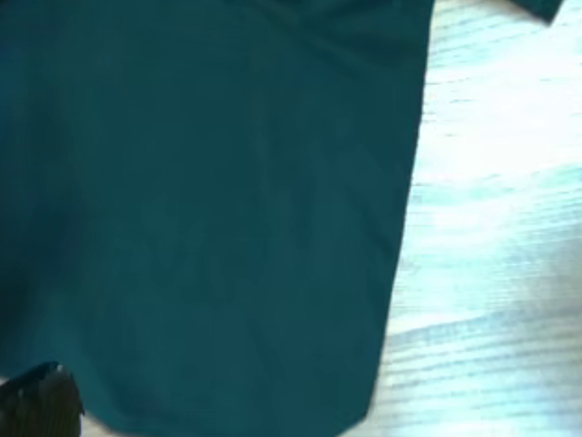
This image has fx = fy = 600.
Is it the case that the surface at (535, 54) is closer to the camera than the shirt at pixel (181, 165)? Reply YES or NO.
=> YES
